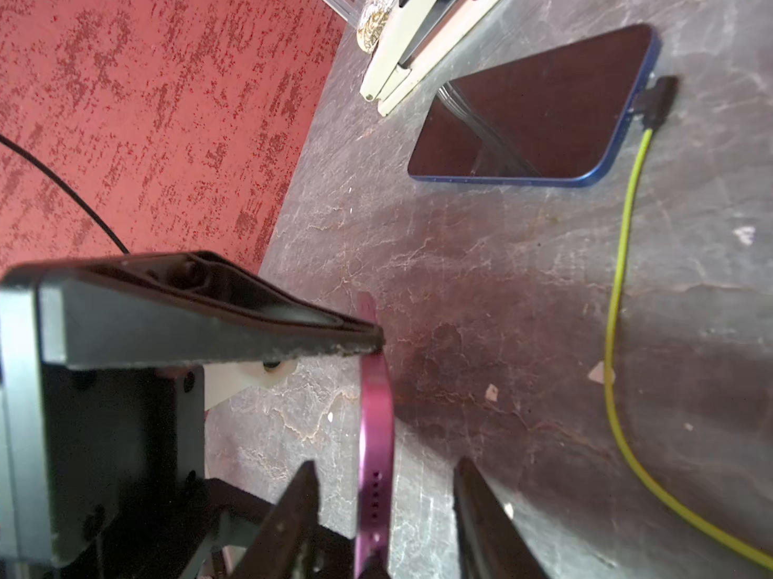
The longest side of the blue phone is approximately 16.0 centimetres.
In camera coordinates, the blue phone has a depth of 18.8 centimetres.
